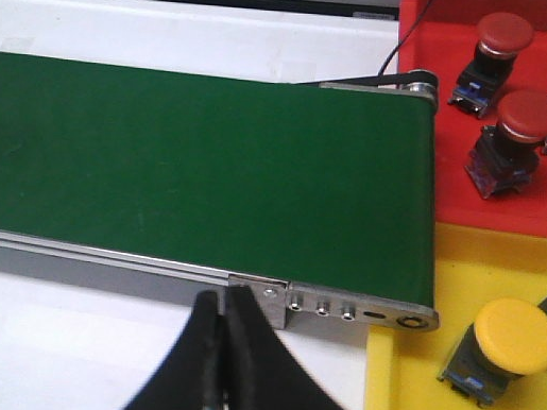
In the wrist camera image, what side-to-side and up-down translation aligns the tool tip with the red button seen at x=505, y=32?
Right by 19.5 centimetres, then up by 4.3 centimetres.

hmm, the yellow tray seen at x=412, y=409... left of my hand or right?
Right.

Work out whether, in its camera frame, the gripper shifts up or down to point straight at the red tray seen at x=441, y=45.
Up.

